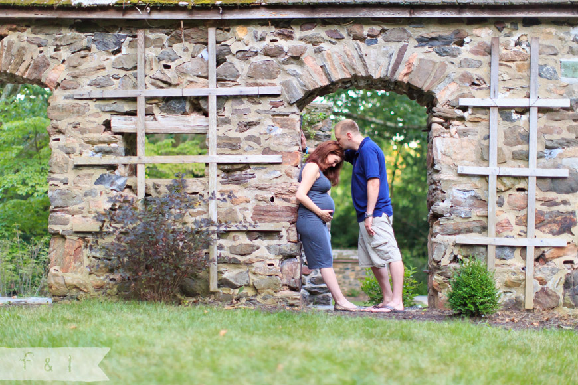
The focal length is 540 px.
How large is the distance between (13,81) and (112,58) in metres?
1.44

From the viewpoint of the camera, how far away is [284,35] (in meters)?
5.77

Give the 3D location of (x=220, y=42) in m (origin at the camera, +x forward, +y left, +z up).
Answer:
(5.82, 0.75, 1.63)

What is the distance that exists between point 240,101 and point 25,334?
3136 mm

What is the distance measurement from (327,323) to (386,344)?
655 mm

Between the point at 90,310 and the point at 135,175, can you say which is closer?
the point at 90,310

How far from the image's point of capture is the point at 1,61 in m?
5.99

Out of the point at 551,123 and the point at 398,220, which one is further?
the point at 398,220

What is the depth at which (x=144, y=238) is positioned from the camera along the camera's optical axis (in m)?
5.16

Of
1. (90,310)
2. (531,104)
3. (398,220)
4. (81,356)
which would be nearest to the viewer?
(81,356)

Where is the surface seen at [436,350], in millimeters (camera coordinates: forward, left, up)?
(3514, -965, -1035)

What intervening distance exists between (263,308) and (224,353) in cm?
191

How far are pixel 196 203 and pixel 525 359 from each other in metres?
3.28

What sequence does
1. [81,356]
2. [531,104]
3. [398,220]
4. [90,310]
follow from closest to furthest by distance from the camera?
[81,356] < [90,310] < [531,104] < [398,220]

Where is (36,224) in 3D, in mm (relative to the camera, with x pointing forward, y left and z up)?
(10078, 4757, -606)

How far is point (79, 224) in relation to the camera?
229 inches

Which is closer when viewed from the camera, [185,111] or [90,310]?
[90,310]

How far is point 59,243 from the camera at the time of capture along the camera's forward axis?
5.89 metres

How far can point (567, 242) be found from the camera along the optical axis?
18.2 feet

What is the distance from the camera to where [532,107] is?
18.3 ft

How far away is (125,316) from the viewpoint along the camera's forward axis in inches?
170

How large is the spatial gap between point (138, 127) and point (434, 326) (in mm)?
3663

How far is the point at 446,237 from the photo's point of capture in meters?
5.60
